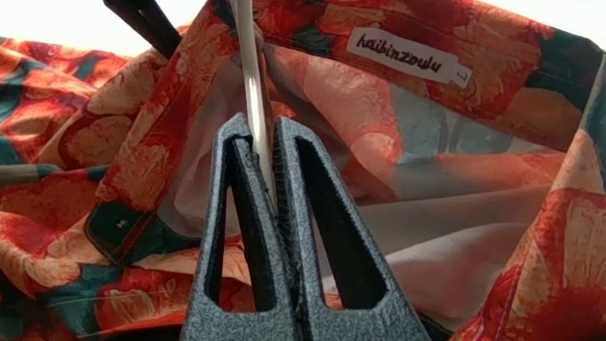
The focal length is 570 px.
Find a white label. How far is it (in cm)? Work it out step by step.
Location: (398, 52)
Opposite edges: (349, 36), (469, 77)
Span in the image = sqrt((469 - 349)**2 + (77 - 36)**2) = 127 px
Real span ~ 5.3 cm
Distance from the camera = focal length * real span / span in the image = 570 * 5.3 / 127 = 23.8 cm
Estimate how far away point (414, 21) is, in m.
0.23
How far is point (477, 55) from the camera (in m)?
0.23
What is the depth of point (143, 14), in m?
0.30
